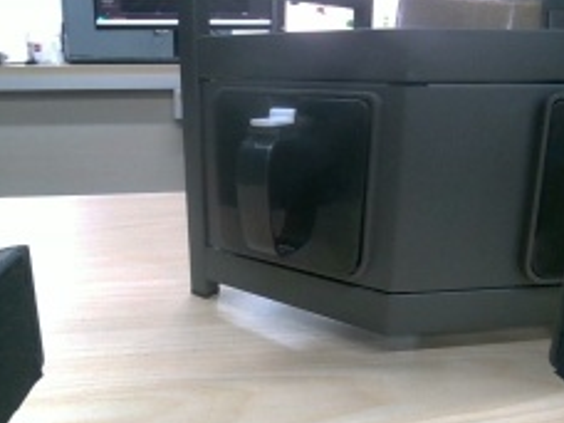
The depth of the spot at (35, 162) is 1516 mm.
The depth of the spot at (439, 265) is 241 mm.
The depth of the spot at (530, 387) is 234 mm.
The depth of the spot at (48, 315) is 279 mm.
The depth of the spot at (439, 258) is 240 mm.
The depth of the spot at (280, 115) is 252 mm.
